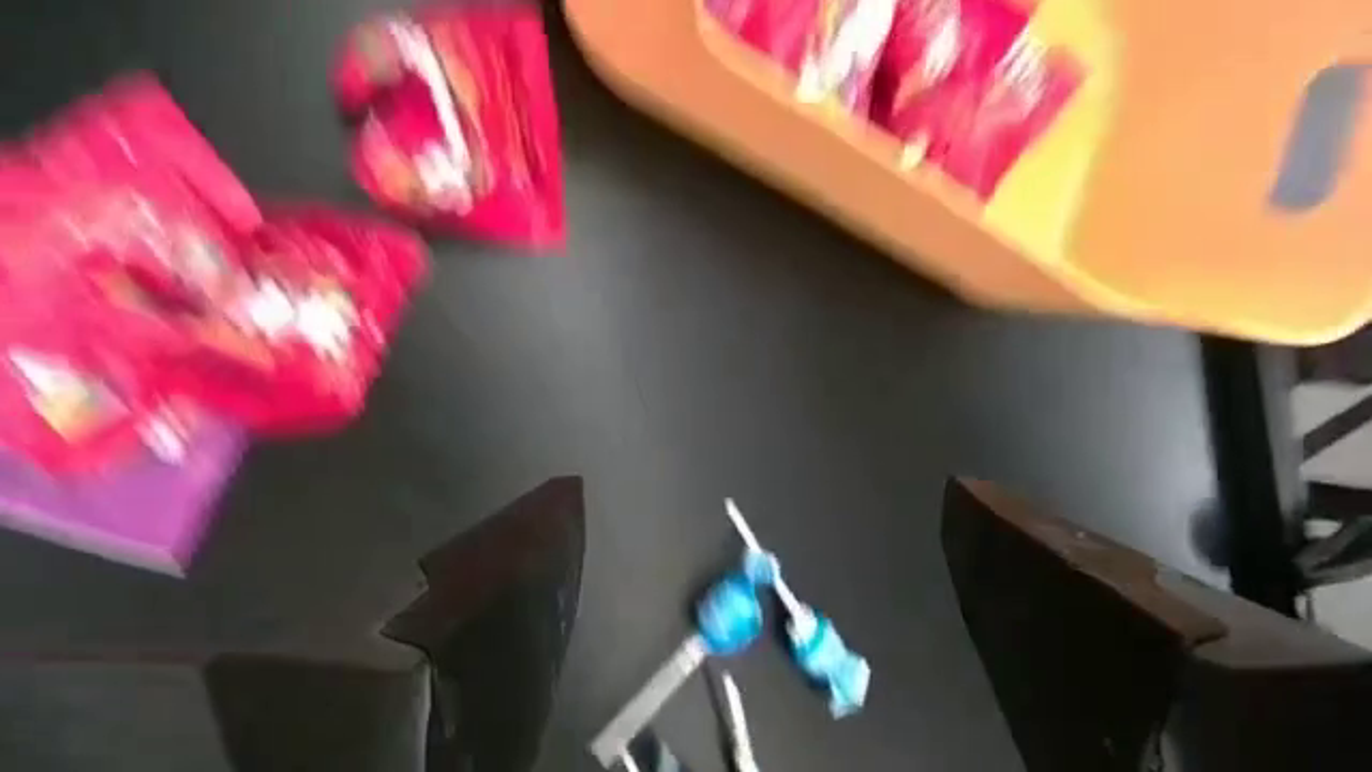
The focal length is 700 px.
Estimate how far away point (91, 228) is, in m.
0.180
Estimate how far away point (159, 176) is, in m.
0.189
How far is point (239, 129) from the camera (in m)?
0.200
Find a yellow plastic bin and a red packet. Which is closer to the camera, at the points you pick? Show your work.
Yellow plastic bin: at (1130, 228), depth ≈ 28.4 cm
Red packet: at (440, 73), depth ≈ 19.5 cm
Depths: 19.5 < 28.4
Answer: red packet
